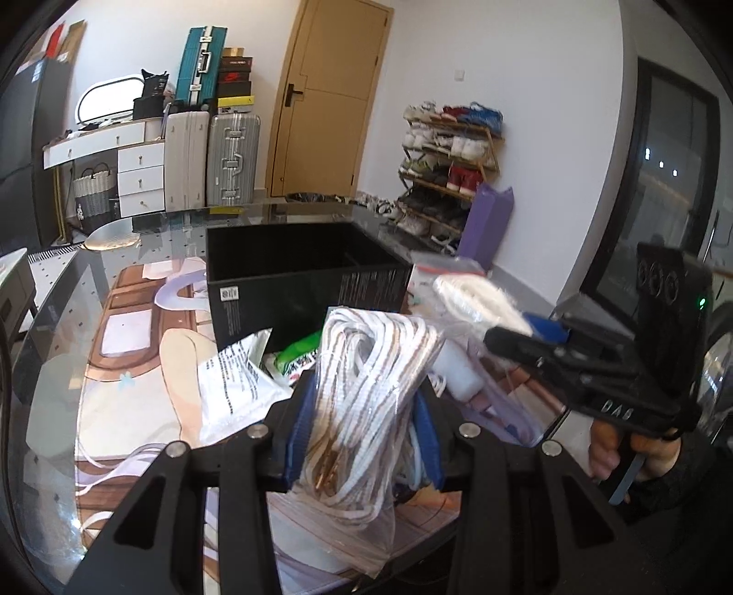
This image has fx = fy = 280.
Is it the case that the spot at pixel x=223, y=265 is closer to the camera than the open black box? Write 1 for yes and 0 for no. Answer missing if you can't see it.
0
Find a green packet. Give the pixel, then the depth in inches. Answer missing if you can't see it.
x=297, y=352, 8.0 inches
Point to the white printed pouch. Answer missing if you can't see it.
x=237, y=384
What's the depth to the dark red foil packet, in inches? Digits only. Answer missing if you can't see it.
missing
